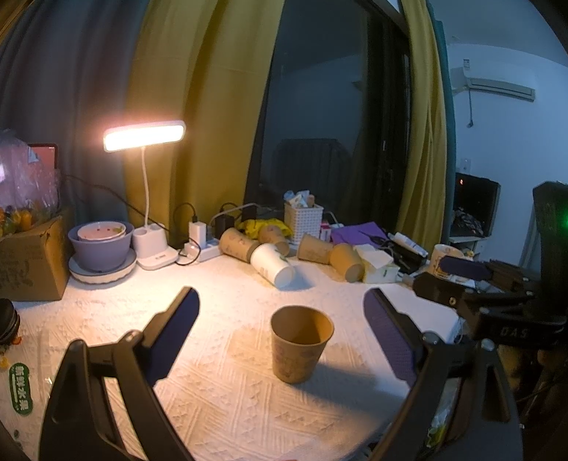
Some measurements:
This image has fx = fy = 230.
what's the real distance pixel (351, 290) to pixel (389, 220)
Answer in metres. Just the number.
0.880
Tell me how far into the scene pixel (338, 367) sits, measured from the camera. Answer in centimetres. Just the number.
25.9
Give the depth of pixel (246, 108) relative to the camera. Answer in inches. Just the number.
20.9
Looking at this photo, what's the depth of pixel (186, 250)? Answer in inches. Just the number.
21.1
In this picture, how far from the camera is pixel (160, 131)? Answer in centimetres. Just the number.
32.4
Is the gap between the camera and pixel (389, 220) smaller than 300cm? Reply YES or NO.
YES
